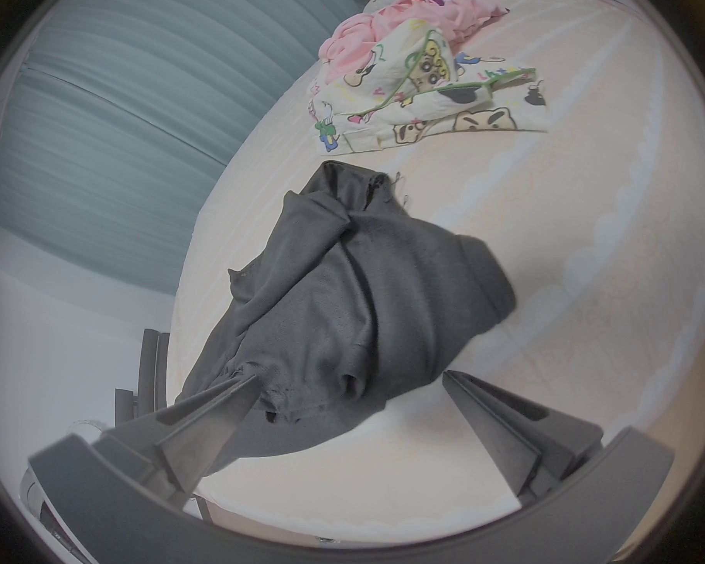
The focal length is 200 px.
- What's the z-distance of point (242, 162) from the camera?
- Approximately 0.616 m.
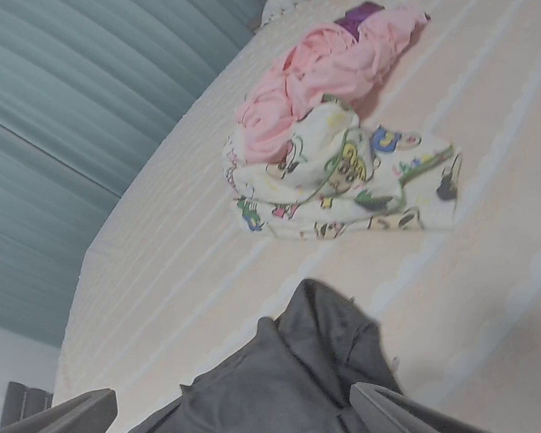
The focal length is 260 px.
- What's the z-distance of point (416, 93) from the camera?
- Approximately 0.287 m.
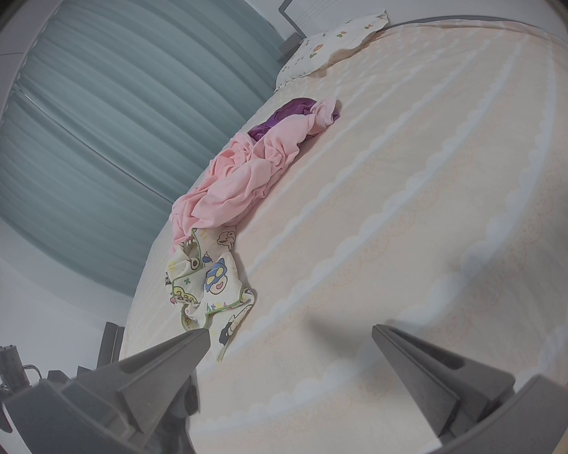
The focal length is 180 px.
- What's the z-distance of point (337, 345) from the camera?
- Approximately 0.105 m.
